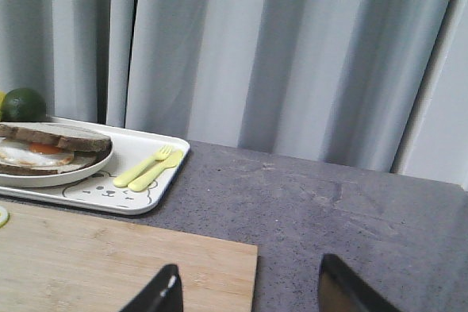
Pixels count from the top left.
the wooden cutting board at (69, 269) offset from gripper (L/R): 171 millimetres left
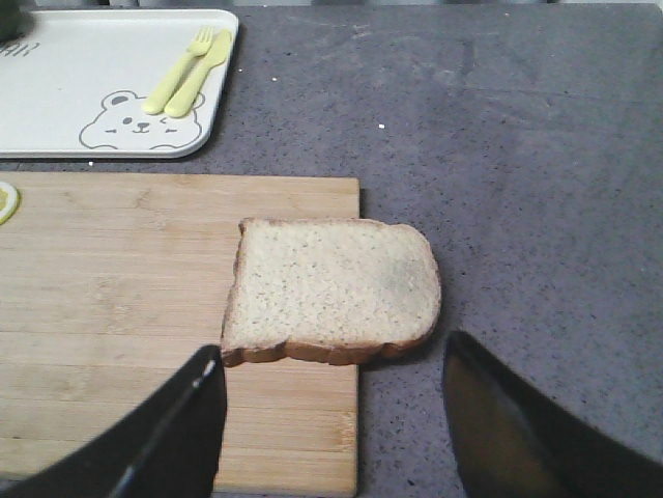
the wooden cutting board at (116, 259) offset from gripper (L/R): 159 millimetres left
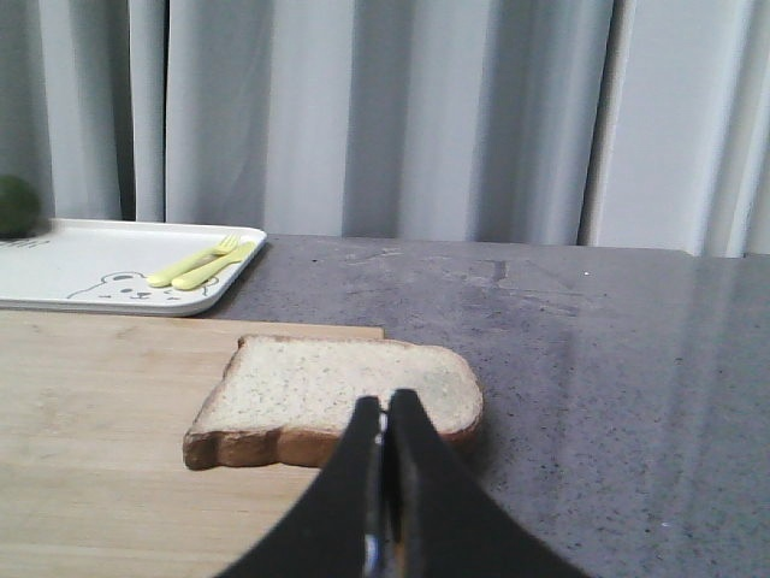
the bread offset from gripper (L/R): 53 millimetres left
